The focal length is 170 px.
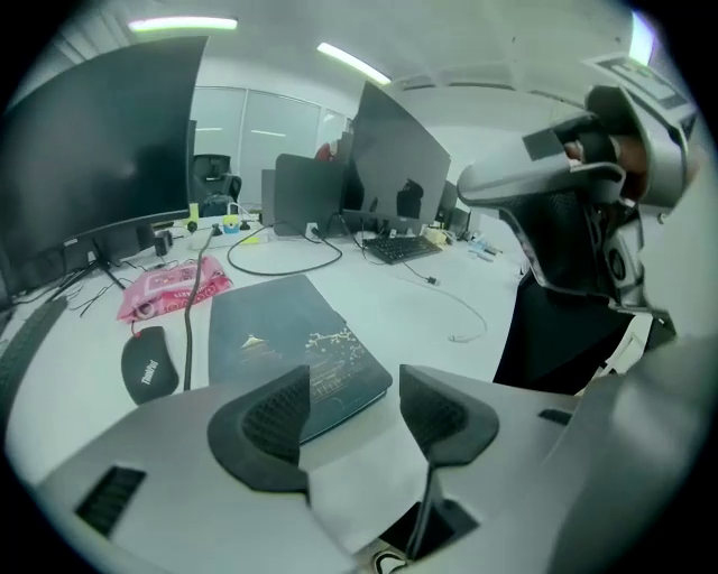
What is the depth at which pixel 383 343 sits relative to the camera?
8.39 inches

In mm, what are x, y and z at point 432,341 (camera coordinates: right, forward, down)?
(108, 229, 85)

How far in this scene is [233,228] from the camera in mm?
416

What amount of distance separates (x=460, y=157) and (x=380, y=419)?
3489mm

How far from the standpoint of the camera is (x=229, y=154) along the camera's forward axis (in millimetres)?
1738

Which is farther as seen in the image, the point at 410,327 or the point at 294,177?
the point at 294,177

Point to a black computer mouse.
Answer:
(143,363)

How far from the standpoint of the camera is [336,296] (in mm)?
292

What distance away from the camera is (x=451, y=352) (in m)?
0.21

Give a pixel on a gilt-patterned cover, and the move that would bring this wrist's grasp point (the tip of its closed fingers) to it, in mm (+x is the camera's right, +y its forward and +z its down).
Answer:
(285, 335), offset (-83, 54, 2)

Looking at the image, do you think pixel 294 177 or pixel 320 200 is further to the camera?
pixel 320 200

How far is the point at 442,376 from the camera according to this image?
0.08 meters

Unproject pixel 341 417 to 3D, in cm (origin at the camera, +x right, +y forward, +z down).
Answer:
(-1.2, 11.0, 10.3)

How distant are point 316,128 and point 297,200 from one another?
10.115ft

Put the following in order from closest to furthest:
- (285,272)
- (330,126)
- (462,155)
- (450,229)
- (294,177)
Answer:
(285,272), (294,177), (450,229), (462,155), (330,126)

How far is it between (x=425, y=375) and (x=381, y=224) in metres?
0.65

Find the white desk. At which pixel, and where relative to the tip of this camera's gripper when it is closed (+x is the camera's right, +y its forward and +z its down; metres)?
[449, 314], offset (0.166, 0.188, 0.007)

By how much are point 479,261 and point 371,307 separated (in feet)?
2.59

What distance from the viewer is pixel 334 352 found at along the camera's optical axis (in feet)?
0.52

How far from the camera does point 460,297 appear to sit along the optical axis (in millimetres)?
369
